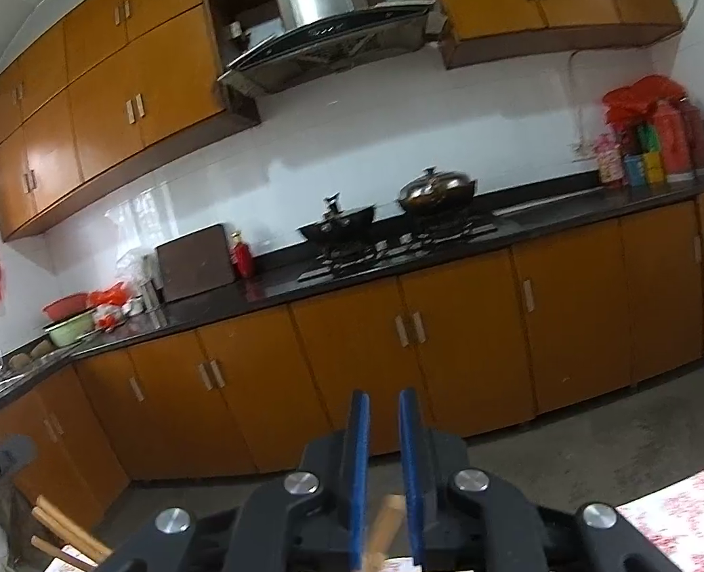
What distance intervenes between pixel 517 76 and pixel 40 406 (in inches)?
100.87

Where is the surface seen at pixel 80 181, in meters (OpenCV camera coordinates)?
(-1.289, -0.498, 1.626)

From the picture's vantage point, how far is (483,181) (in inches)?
70.18

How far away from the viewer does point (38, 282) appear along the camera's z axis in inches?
80.63

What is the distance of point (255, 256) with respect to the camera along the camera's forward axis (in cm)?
198.0

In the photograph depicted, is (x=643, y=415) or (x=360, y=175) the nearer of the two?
(x=643, y=415)

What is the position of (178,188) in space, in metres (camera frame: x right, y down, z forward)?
(-0.894, -0.501, 1.972)

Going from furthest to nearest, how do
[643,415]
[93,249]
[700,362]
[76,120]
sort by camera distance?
[93,249]
[76,120]
[700,362]
[643,415]

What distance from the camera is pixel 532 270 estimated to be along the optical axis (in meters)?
1.282

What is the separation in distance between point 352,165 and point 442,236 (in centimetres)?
61.9

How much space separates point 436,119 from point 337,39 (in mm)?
615

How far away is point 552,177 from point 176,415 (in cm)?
197.1

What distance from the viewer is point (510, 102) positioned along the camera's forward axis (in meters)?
1.687

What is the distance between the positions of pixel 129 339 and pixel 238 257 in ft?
2.099

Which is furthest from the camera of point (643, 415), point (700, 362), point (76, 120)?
point (76, 120)

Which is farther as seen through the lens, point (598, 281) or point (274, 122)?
point (274, 122)

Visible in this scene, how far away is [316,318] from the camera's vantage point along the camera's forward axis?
140.8 centimetres

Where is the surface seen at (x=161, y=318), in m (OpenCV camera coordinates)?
(-0.833, 0.137, 1.682)

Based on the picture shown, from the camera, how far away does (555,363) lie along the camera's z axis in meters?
1.349

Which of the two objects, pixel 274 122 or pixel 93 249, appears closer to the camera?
pixel 274 122

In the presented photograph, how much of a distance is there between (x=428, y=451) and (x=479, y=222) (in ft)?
5.288

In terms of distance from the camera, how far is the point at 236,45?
5.493 ft

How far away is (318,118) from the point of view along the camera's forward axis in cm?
181.4
